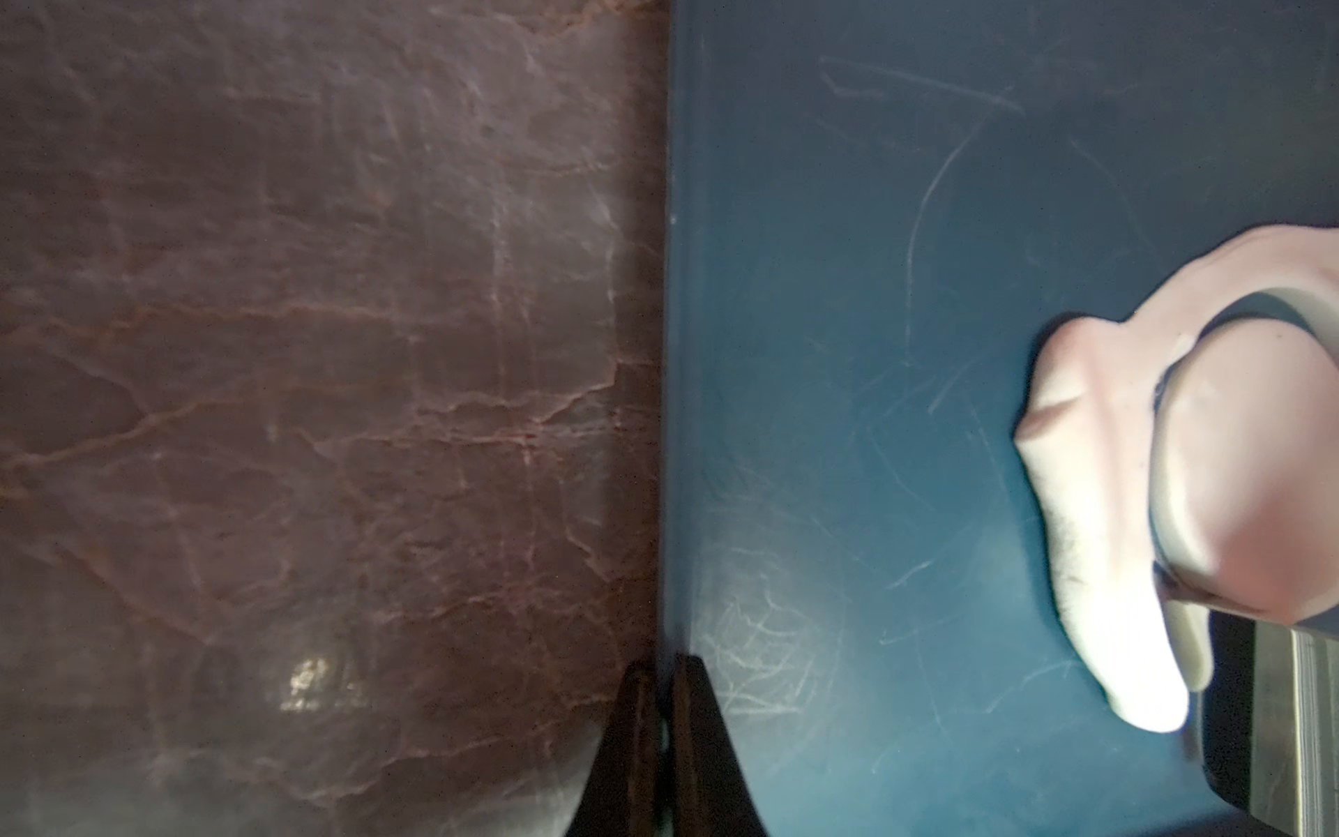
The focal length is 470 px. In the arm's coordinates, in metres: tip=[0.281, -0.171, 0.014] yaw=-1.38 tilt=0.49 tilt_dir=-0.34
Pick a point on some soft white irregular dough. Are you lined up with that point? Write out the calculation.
Soft white irregular dough: at (1085, 428)
Spot straight below the gripper: (663, 677)
Offset right in the picture ≈ 0.095 m
Offset up in the picture ≈ 0.047 m
Picture right, in the arm's axes = (cos(yaw), sin(yaw)) = (cos(-1.38), sin(-1.38)) = (0.190, -0.982)
Picture up, in the arm's axes = (-sin(yaw), cos(yaw)) = (0.982, 0.190)
Move = offset right × picture right + offset up × picture up = 0.095 × (0.190, -0.982) + 0.047 × (0.982, 0.190) = (0.064, -0.084) m
Target = tip + move = (0.281, -0.171) + (0.064, -0.084) = (0.345, -0.255) m
Length of the move = √(0.064² + (-0.084)²) = 0.106 m
Lined up (within 0.02 m)? 0.106 ≥ 0.02, so no
